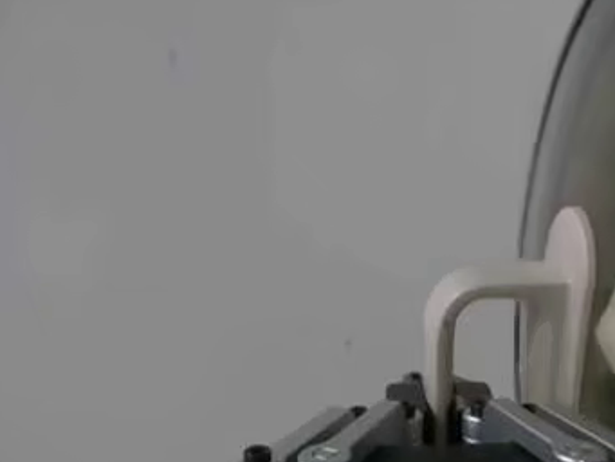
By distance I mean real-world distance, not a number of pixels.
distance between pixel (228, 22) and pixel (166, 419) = 32.9 cm
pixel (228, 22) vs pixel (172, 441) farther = pixel (172, 441)
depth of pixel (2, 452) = 55.3 cm
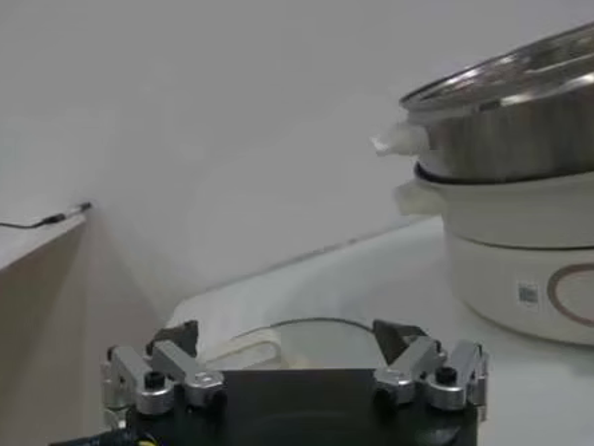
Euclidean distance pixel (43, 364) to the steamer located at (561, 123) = 94.3 cm
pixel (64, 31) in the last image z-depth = 67.7 cm
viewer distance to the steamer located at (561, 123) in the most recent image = 29.4 cm
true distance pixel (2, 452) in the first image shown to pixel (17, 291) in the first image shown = 14.7 cm
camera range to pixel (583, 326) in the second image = 33.6 cm
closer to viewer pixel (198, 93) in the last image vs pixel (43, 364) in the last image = pixel (198, 93) in the last image
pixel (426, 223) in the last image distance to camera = 73.5 cm
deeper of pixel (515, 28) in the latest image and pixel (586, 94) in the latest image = pixel (515, 28) in the latest image
